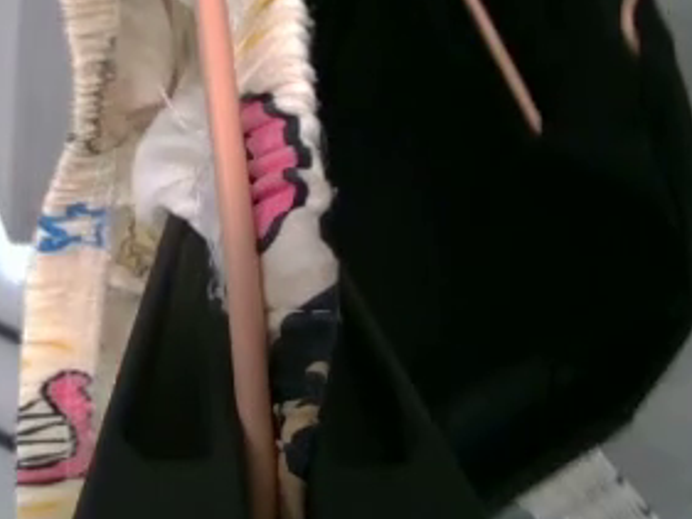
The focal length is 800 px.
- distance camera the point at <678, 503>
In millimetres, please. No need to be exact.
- 1157 millimetres
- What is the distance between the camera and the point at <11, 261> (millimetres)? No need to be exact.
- 1140 millimetres
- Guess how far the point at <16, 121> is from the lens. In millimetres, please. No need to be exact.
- 965 millimetres
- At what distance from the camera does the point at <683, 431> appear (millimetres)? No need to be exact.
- 1029 millimetres
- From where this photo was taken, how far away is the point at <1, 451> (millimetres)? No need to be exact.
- 1019 millimetres
